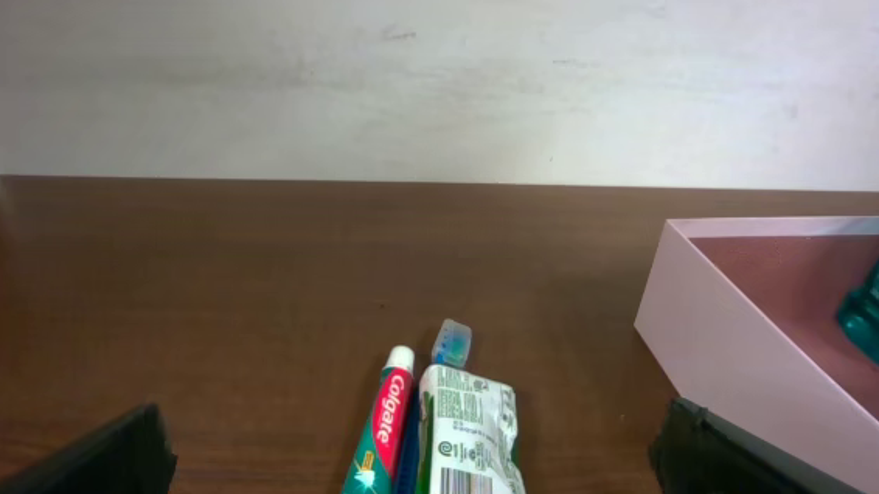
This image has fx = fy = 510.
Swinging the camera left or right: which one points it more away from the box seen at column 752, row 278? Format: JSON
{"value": "left"}

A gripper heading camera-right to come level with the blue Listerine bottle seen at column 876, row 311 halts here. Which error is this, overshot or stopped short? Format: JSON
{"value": "stopped short"}

